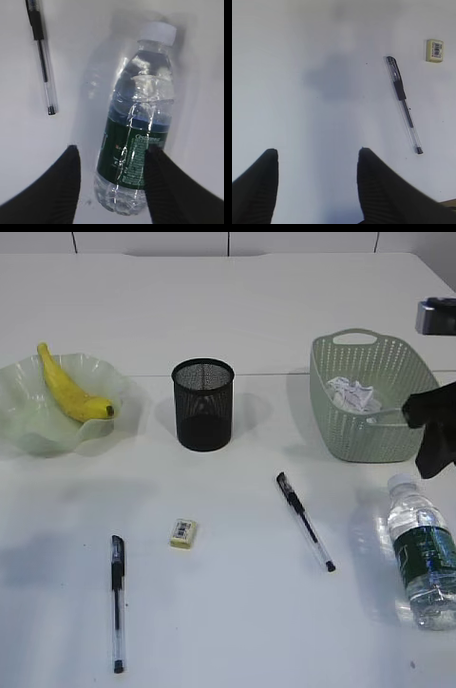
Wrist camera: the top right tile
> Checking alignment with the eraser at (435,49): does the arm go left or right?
right
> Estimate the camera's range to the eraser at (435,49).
0.354 meters
